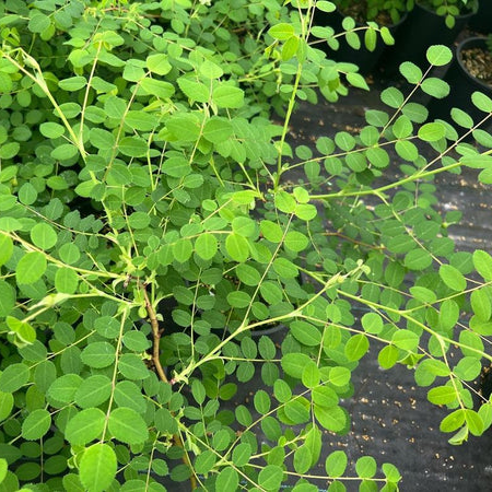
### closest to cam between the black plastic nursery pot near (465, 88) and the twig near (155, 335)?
the twig

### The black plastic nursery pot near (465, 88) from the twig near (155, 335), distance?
93.1 centimetres

